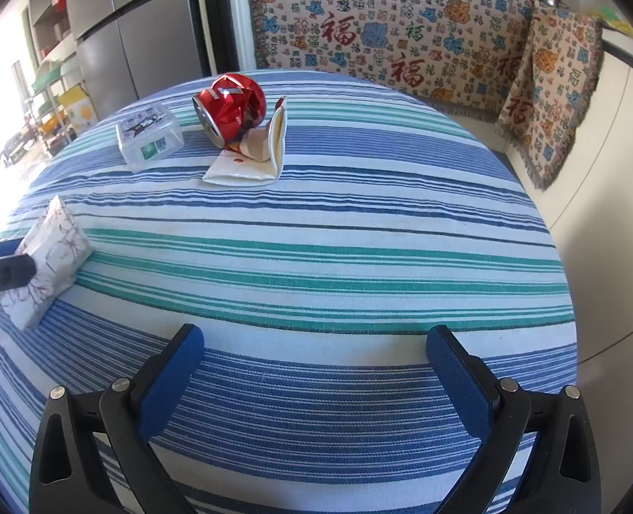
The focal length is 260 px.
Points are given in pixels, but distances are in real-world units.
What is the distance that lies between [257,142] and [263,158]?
15 mm

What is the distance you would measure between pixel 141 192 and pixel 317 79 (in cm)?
28.0

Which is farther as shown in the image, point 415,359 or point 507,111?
point 507,111

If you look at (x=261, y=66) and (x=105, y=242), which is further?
(x=261, y=66)

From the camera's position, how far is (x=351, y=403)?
102mm

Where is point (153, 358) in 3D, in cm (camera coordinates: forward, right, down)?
(8.0, -6.1, 3.8)

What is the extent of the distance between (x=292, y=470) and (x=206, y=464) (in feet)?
0.13

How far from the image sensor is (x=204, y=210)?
0.17 m

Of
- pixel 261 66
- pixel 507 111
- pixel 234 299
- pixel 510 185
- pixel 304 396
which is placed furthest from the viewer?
pixel 261 66

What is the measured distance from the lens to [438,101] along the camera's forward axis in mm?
775

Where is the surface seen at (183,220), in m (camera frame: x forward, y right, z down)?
(0.162, -0.090, -0.025)

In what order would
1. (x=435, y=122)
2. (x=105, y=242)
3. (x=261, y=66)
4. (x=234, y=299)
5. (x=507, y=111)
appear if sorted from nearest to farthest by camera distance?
(x=234, y=299) → (x=105, y=242) → (x=435, y=122) → (x=507, y=111) → (x=261, y=66)

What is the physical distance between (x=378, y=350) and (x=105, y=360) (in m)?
0.15

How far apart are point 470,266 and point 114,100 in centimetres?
162.8

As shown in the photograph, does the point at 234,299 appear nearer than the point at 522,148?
Yes

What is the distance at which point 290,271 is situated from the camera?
0.14 meters

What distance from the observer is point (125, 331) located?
117mm

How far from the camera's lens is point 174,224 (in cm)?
16.0

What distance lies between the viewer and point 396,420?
9.6 centimetres

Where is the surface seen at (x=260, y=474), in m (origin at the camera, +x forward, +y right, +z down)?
(0.083, -0.023, 0.094)

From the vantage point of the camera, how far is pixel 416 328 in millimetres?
121

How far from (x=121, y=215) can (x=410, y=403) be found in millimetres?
231

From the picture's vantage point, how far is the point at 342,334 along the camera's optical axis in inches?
4.75
